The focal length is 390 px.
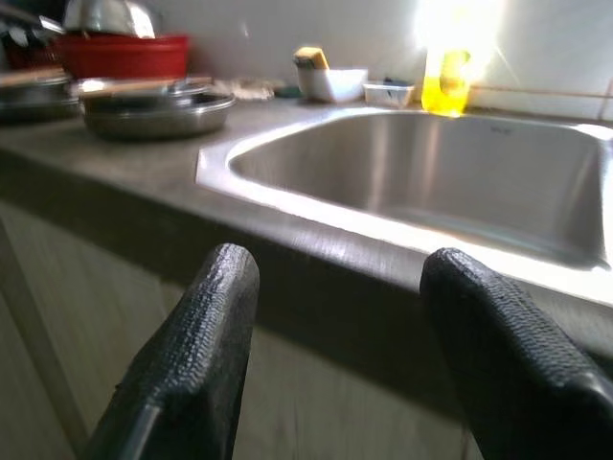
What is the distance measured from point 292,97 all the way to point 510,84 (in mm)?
364

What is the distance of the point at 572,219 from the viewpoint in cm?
54.1

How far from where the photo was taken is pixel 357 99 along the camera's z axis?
0.673 metres

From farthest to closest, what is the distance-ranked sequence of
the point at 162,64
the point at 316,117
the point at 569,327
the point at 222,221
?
the point at 162,64, the point at 316,117, the point at 222,221, the point at 569,327

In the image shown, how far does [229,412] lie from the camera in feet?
0.223

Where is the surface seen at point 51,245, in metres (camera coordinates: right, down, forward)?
(-0.314, 0.025, 0.477)

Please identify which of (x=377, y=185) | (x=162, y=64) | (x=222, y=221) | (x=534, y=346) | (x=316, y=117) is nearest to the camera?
(x=534, y=346)

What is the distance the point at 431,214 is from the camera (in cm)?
65.7

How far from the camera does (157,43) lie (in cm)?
76.5

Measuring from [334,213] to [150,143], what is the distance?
25.9 cm

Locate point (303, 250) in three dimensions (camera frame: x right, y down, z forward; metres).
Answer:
(-0.001, 0.013, 0.199)

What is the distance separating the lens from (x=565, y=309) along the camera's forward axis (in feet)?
0.513

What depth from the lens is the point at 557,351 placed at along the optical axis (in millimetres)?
60

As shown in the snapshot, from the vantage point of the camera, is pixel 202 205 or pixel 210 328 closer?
pixel 210 328

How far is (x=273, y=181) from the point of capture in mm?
450

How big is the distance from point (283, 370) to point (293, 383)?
0.041 feet

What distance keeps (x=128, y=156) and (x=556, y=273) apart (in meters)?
0.347

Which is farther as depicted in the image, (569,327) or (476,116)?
(476,116)

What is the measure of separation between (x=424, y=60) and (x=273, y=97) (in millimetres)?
275

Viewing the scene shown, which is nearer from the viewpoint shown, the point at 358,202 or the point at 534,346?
the point at 534,346

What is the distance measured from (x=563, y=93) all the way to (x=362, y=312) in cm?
56.7

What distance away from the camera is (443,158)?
2.050 feet

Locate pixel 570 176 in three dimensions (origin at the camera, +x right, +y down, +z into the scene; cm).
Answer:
(36.6, -6.8, 53.4)
